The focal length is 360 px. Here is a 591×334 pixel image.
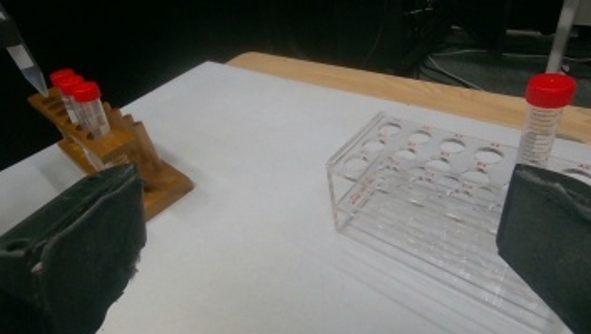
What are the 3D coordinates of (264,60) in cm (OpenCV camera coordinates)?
(-5.8, -19.9, 67.5)

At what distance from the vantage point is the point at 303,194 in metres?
0.346

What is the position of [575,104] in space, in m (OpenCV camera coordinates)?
(1.050, -0.236, 1.383)

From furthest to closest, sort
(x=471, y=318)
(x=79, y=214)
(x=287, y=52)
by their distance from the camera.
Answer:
(x=287, y=52) → (x=471, y=318) → (x=79, y=214)

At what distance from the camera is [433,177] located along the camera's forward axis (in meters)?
0.239

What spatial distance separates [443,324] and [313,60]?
5.132ft

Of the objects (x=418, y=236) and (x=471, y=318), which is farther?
(x=418, y=236)

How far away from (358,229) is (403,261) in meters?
0.045

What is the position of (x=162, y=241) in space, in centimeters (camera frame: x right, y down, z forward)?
(-12.1, 6.8, 32.8)

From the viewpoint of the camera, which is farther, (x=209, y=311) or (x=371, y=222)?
(x=371, y=222)

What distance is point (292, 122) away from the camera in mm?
449

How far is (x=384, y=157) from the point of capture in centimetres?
26.1

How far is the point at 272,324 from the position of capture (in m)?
0.251

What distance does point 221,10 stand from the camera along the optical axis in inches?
56.38

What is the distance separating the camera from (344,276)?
27.1 cm

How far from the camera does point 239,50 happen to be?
1572 mm

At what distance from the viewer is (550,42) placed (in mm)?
1799

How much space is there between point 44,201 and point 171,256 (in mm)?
209

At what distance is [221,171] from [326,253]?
0.164m

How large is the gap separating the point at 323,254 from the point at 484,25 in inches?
65.96

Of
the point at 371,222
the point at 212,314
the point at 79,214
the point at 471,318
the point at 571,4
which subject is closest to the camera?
the point at 79,214

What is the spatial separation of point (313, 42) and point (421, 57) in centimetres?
58.0

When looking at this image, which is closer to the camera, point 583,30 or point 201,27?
point 201,27
